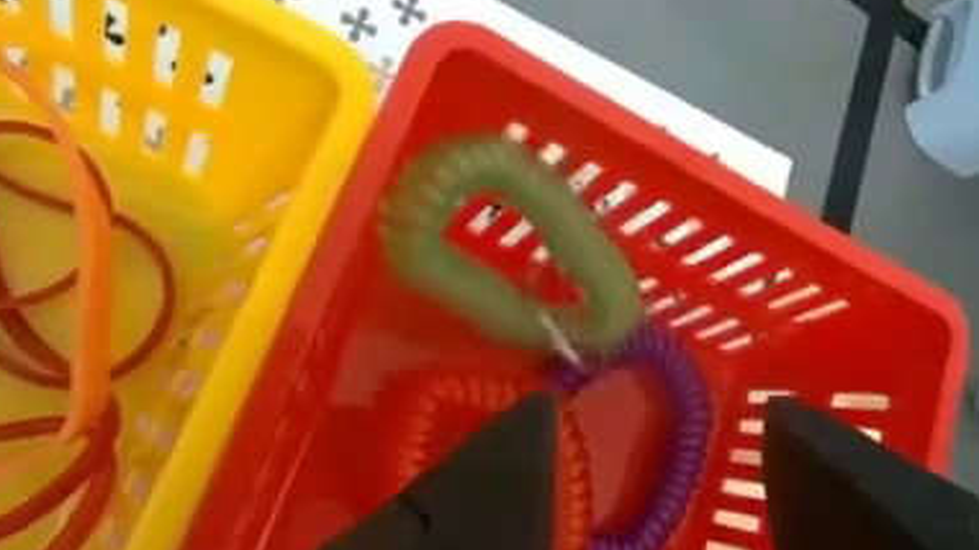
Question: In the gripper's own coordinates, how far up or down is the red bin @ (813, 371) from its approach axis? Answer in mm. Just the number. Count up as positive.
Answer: -23

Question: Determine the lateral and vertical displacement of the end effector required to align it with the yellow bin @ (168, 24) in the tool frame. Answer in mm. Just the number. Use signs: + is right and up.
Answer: -68, 49

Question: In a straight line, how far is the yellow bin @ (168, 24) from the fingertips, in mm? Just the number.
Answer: 86

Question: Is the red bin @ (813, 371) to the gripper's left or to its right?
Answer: right

